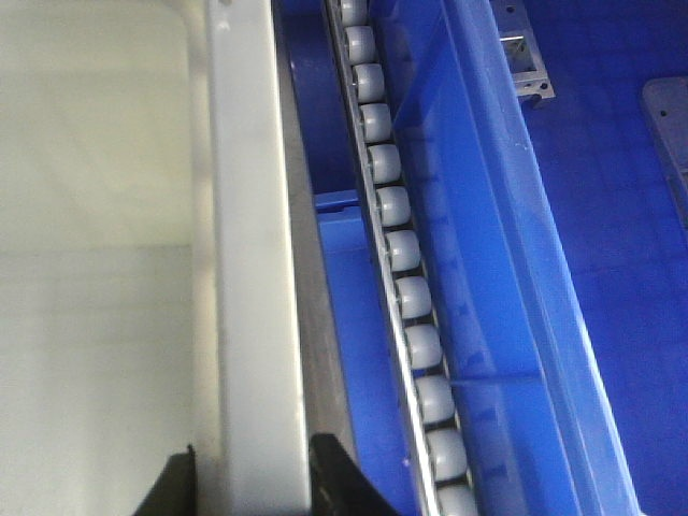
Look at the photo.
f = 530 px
The camera sees the surface at [617, 55] at a depth of 46 centimeters.
The distance separating the surface at [583, 487] and the surface at [219, 62] is roughly 19 centimeters.
Between the surface at [27, 466] and the surface at [154, 104], the lens is nearest to the surface at [154, 104].
From the lens, the surface at [583, 487] is about 19 centimeters away.
Relative to the camera, the surface at [53, 244] sits at a depth of 31 centimeters.
The surface at [219, 62] appears at a camera distance of 10 centimeters.
The Euclidean distance from the surface at [154, 104] to the surface at [27, 466] measures 20 centimeters.
